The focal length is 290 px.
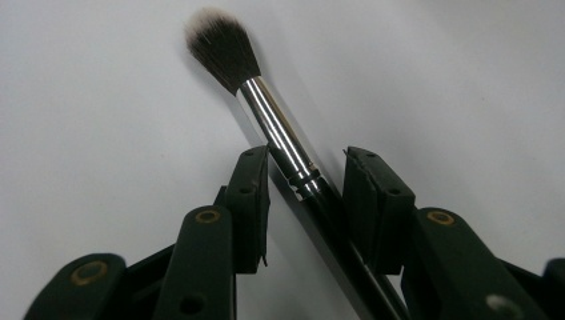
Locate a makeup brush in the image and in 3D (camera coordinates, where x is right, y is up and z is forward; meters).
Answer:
(280, 134), at (-0.001, 0.008, 0.093)

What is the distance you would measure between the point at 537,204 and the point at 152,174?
14.8cm

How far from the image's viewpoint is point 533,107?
0.115 m

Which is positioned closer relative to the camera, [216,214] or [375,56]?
[216,214]

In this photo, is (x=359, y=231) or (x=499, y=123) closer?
(x=359, y=231)

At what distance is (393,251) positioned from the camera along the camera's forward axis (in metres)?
0.073

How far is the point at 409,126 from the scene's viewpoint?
11.4 centimetres

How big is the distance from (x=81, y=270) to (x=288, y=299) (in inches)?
2.83

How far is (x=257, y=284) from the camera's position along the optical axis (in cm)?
10.6

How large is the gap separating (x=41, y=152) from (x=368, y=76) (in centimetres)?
13.2

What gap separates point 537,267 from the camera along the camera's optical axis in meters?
0.107

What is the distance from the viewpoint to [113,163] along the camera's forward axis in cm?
11.2

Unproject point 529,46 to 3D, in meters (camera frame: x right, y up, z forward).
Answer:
(0.102, 0.047, 0.118)

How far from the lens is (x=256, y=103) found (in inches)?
4.03

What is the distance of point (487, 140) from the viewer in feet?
0.371

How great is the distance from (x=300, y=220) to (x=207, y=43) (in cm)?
7.8

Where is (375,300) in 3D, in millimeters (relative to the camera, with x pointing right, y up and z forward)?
(27, -41, 84)
